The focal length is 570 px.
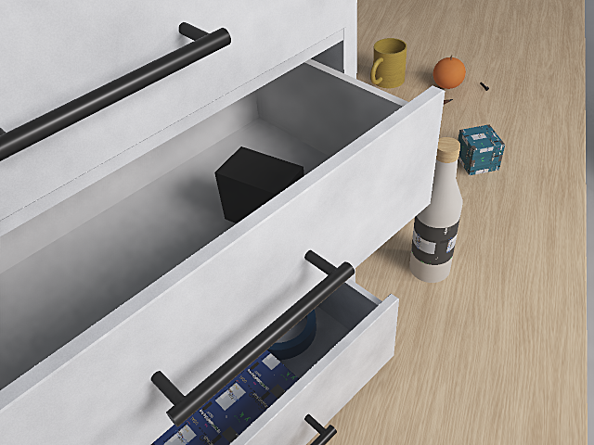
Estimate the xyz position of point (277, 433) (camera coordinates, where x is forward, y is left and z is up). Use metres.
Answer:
(0.590, 0.020, -0.217)

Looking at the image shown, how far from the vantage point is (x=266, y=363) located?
662 millimetres

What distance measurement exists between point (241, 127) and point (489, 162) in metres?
0.534

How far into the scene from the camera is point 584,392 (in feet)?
2.322

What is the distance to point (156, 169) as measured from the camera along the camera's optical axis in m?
0.571

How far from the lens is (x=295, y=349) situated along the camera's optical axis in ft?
2.420

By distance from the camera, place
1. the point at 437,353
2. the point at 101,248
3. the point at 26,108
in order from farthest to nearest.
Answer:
the point at 437,353
the point at 101,248
the point at 26,108

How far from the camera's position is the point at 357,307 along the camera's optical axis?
0.718 meters

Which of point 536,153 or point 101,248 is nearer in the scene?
point 101,248

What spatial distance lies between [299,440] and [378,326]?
0.155 metres

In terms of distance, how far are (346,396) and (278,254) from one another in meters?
0.362

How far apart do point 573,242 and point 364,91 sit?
1.807 ft

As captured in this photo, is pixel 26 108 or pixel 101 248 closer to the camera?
pixel 26 108

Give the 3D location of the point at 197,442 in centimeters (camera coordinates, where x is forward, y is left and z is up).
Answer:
(60.1, 10.4, -23.1)

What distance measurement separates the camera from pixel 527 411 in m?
0.696

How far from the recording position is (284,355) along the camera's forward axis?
2.424 ft

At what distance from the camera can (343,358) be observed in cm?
62.1

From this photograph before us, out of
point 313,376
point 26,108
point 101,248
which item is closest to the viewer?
point 26,108

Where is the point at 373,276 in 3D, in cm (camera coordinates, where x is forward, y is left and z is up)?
(85.9, -11.5, -8.1)

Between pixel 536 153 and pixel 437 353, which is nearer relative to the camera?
pixel 437 353

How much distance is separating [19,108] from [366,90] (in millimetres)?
280

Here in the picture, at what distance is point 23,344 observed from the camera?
446mm

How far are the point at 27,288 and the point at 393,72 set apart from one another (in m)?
0.902
